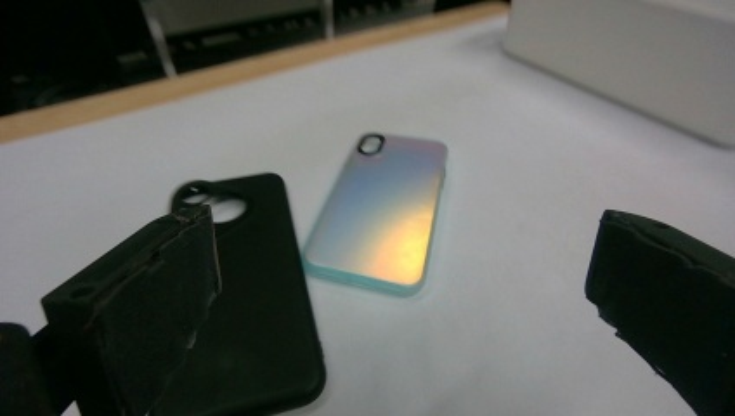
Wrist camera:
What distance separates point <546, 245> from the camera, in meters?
Estimated at 0.245 meters.
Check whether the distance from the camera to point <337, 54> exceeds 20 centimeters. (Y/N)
Y
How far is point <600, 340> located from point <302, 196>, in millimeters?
Around 202 millimeters.
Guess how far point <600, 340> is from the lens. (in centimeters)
Its depth is about 19.8 centimeters.
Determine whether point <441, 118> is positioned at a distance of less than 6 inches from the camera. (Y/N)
N
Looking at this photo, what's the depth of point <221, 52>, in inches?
It's 76.2 inches away.
